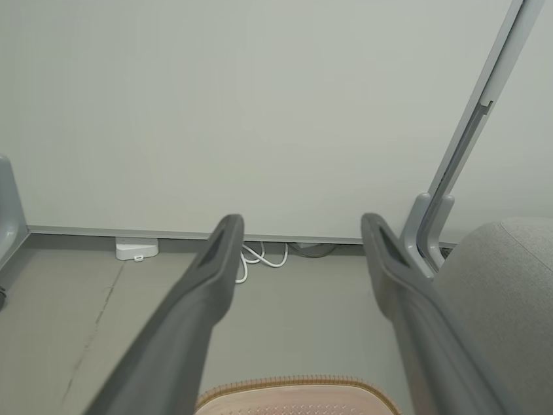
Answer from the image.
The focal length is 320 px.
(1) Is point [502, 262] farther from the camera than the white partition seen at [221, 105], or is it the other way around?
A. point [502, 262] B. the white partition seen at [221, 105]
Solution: B
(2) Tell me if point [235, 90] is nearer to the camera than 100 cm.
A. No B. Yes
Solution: B
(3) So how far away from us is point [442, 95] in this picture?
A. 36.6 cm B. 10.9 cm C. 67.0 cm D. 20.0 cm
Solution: C
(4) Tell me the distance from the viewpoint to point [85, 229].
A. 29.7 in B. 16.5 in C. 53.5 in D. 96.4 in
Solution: A
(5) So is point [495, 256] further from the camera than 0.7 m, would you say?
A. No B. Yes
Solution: A
